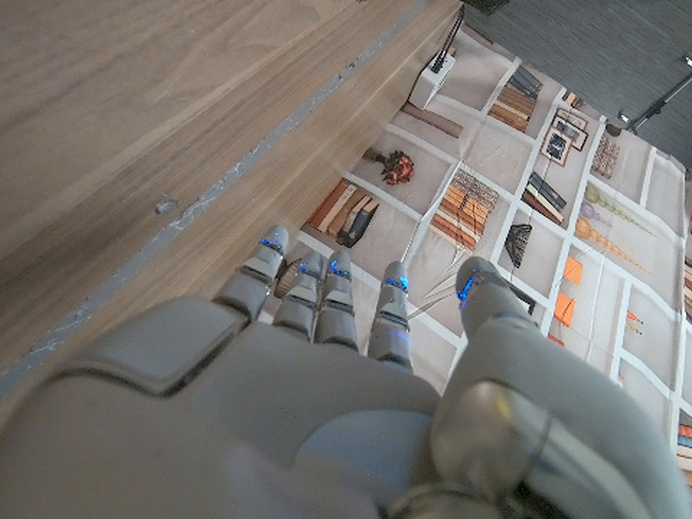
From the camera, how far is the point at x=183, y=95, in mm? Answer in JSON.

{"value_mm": 187}

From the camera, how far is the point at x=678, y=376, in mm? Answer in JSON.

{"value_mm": 630}

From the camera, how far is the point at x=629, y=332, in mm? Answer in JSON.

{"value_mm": 644}

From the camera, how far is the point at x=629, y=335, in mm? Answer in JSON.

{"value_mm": 642}

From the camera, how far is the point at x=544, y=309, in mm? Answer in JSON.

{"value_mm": 619}

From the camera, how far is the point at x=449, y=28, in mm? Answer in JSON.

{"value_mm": 756}

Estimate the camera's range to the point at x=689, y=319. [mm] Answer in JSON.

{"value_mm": 694}

